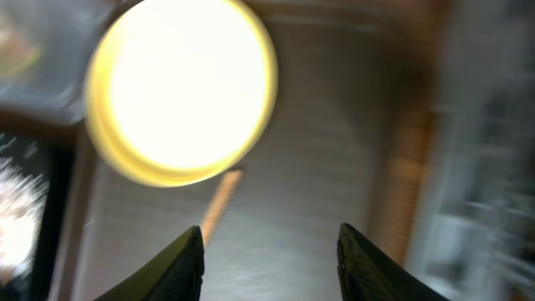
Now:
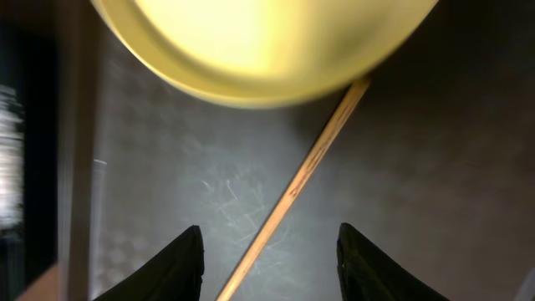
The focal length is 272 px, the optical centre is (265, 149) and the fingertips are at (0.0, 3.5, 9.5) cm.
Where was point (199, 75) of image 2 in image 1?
[160, 174]
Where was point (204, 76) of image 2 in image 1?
[163, 173]
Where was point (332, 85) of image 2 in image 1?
[224, 167]
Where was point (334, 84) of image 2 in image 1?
[225, 166]
